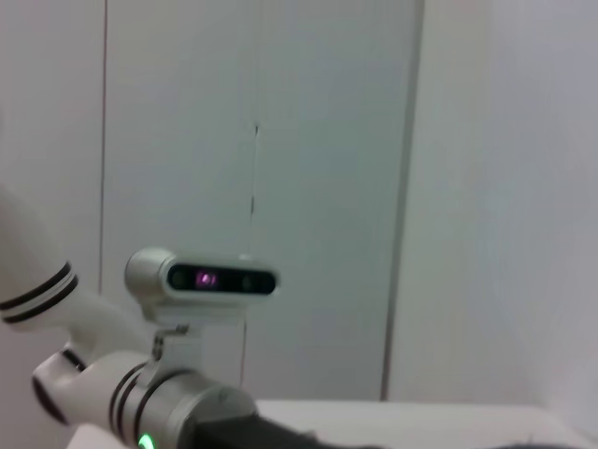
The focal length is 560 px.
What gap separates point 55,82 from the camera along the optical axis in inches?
55.03

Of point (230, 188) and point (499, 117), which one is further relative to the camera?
point (230, 188)

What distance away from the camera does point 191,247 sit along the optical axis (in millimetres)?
1466

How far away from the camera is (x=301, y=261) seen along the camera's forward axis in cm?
148.0

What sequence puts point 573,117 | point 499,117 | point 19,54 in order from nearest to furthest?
point 573,117 < point 499,117 < point 19,54

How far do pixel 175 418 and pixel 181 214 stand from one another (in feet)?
3.708

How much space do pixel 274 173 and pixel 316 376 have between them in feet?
1.823

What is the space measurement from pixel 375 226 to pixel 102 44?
0.811m

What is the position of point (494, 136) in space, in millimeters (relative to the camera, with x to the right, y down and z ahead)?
(308, -148, 926)

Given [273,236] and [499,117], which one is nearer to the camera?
[499,117]

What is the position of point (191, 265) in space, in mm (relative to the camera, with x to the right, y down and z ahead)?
(-80, 27, 397)

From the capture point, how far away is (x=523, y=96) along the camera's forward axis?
84.2 centimetres

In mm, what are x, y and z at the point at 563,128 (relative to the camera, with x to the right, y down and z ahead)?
(339, -130, 750)

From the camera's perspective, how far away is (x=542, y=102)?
797 mm

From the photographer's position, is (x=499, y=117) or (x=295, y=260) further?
(x=295, y=260)

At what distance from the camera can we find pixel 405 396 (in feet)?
4.588

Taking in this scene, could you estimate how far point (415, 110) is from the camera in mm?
1412

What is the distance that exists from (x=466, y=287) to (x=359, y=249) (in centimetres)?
47.0

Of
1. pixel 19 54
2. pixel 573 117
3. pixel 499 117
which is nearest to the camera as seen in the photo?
pixel 573 117

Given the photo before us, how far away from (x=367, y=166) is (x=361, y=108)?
0.146m

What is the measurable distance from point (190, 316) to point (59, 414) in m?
0.160

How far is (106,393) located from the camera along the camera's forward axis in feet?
1.378

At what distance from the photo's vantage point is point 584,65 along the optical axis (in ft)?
2.330
